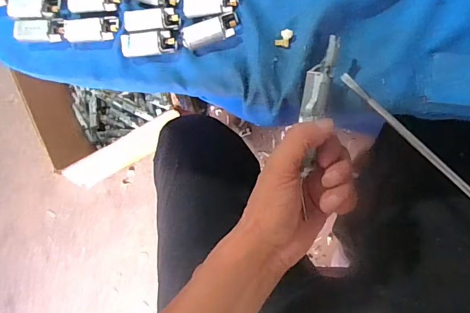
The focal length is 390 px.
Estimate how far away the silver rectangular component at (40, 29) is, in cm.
34.9
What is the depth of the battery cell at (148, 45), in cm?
33.7
